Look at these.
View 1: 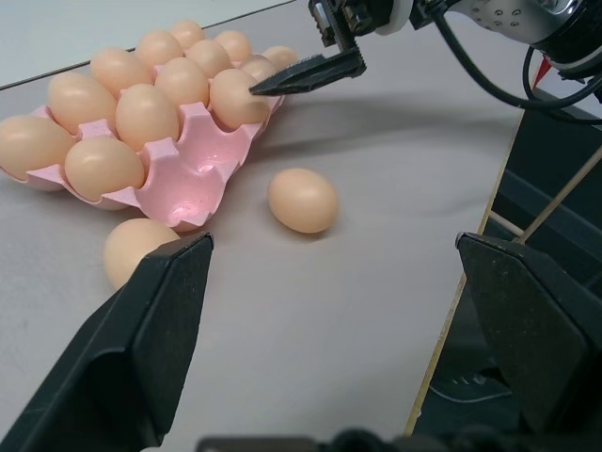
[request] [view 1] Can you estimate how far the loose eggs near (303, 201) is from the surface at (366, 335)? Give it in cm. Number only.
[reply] 8.5
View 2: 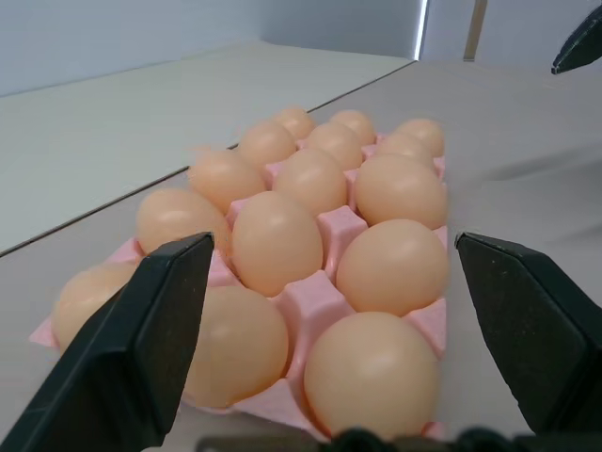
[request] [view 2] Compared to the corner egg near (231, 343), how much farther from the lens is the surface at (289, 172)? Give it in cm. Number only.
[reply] 7.8
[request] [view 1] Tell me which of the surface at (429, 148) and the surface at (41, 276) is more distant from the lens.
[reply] surface at (429, 148)
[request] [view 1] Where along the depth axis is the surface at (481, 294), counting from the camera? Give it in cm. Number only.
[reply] 9.3
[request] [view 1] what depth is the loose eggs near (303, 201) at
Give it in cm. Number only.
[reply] 22.3
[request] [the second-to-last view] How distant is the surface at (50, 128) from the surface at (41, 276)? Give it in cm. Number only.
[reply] 8.6
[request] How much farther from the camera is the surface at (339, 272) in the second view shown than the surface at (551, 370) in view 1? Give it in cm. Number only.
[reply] 8.3
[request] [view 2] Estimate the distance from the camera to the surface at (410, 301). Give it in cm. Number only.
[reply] 13.3
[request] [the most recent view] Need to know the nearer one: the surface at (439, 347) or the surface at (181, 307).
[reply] surface at (181, 307)
